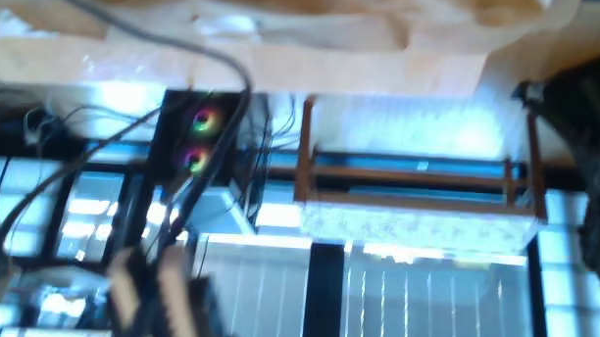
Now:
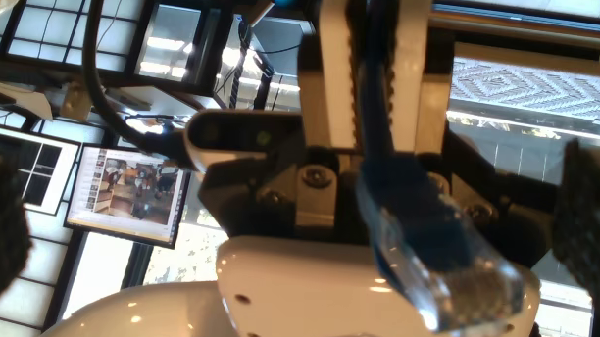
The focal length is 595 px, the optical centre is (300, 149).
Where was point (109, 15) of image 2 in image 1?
[28, 191]
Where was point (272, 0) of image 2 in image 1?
[190, 174]
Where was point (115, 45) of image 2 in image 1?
[34, 219]
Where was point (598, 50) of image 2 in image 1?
[501, 189]
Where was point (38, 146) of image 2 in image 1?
out of view
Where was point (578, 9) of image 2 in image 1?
[476, 155]
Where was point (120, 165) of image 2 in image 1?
out of view
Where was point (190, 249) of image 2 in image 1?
out of view
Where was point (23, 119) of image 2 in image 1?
out of view
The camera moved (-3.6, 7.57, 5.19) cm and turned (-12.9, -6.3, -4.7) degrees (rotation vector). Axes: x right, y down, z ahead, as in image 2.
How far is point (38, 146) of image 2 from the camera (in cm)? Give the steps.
Same point in image 1: out of view, so can't triangulate
Depth by eye: about 238.1 cm
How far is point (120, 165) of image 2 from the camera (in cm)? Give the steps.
Same point in image 1: out of view, so can't triangulate
Depth by eye: about 222.4 cm
